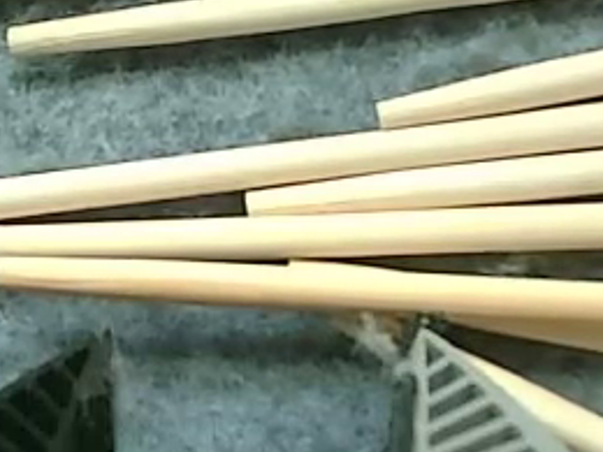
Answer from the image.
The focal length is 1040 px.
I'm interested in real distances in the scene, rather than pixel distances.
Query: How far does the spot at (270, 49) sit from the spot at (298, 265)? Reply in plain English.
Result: distance from the spot at (298, 265) to the spot at (270, 49) is roughly 3.1 cm
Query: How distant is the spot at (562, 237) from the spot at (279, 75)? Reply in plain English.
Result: The distance of the spot at (279, 75) from the spot at (562, 237) is about 4.2 cm.
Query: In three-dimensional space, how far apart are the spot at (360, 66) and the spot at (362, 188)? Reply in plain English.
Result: As the crow flies, the spot at (360, 66) to the spot at (362, 188) is 1.8 cm.
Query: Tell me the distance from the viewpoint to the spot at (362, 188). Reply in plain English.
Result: From where the picture was taken, the spot at (362, 188) is about 13.8 cm away.
